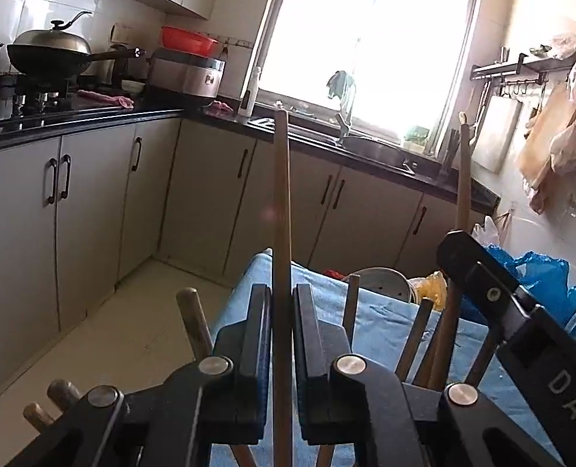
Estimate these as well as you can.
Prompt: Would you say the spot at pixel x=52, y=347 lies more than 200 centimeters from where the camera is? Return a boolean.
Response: false

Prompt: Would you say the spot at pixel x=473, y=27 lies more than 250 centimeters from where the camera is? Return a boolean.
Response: false

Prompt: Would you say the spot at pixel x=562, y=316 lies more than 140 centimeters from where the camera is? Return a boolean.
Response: false

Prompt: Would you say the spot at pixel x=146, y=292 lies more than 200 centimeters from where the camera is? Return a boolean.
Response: false

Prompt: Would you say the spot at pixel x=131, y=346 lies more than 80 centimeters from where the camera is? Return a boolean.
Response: true

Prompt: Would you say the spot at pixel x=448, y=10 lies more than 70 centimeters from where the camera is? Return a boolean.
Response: true

